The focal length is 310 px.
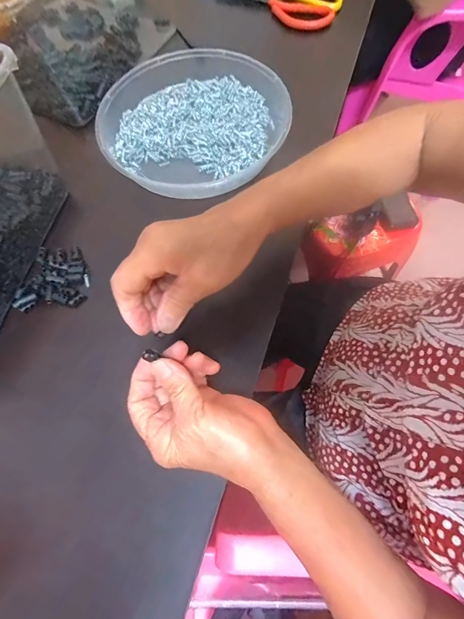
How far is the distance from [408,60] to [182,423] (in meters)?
1.121

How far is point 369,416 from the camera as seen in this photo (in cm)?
29.8

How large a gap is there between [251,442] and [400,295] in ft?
1.002

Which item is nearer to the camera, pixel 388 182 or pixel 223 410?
pixel 223 410

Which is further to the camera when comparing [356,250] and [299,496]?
[356,250]

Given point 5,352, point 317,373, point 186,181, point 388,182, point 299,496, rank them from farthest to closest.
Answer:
point 317,373, point 186,181, point 5,352, point 388,182, point 299,496

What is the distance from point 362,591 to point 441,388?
157 mm

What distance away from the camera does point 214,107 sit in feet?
1.367

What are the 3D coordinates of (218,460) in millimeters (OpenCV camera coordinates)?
(-9, 102, 208)

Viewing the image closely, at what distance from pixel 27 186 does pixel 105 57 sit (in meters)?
0.272

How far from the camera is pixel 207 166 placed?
0.388 metres

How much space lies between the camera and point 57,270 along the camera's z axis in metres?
0.338

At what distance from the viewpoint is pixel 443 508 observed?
0.673 feet

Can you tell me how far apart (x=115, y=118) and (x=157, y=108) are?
0.198 feet

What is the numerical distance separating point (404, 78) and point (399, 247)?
59.1 centimetres

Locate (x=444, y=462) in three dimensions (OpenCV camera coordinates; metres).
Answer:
(0.148, 0.107, 0.215)

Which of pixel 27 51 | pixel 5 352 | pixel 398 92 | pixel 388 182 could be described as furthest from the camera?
pixel 398 92

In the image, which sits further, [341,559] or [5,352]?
[5,352]

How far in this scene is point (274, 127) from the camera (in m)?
0.408

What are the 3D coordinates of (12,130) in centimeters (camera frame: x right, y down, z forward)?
(-27.8, -22.7, 39.2)

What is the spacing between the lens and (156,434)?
0.734 ft

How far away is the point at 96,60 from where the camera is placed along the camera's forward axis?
1.530ft

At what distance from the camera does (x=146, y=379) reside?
242 mm
